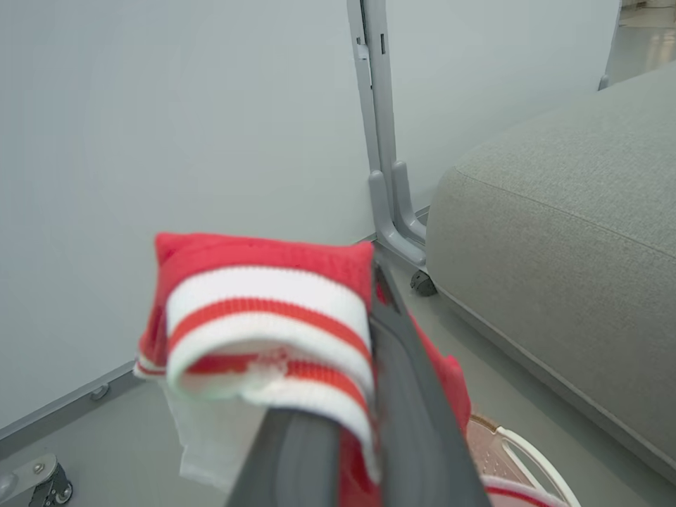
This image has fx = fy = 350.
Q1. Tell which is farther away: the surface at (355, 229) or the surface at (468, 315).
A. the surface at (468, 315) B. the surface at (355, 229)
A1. B

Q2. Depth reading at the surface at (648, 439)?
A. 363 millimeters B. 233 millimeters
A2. A

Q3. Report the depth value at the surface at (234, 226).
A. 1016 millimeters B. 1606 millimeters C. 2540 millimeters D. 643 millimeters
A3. D

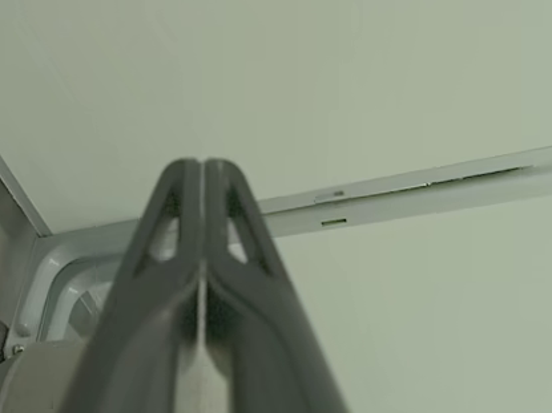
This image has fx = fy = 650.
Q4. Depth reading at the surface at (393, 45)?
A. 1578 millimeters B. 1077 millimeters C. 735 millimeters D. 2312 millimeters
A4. C

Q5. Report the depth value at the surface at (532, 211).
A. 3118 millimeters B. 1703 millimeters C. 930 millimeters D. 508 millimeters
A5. C

